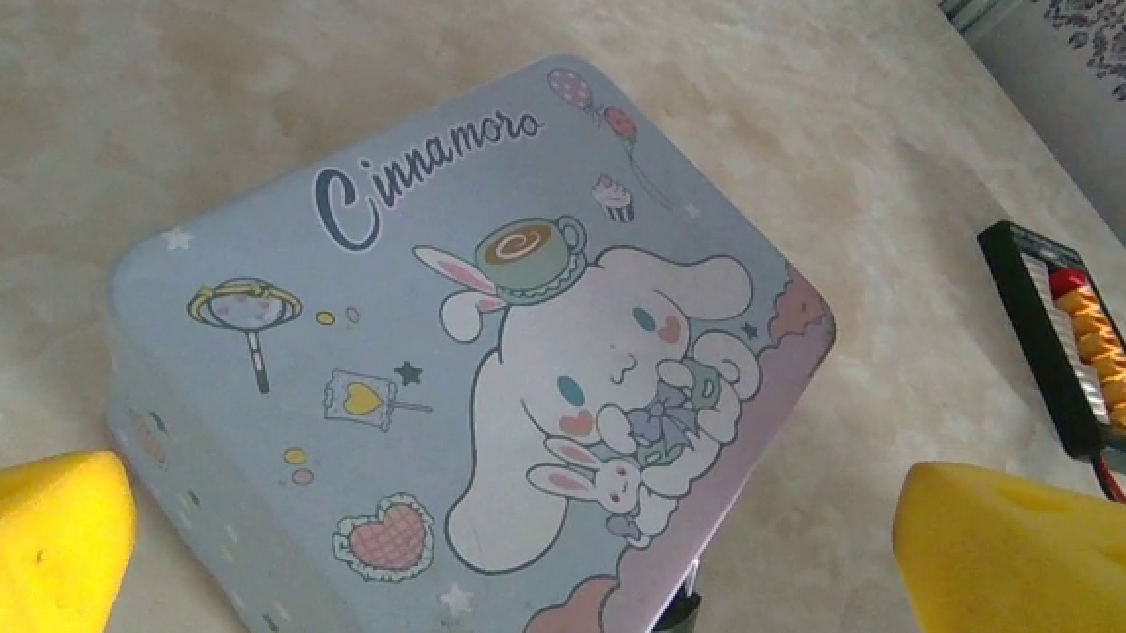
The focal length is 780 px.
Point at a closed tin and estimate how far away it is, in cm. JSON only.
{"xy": [483, 387], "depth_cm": 17.4}
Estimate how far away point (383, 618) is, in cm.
13.8
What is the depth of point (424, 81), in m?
0.34
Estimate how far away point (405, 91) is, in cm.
32.8
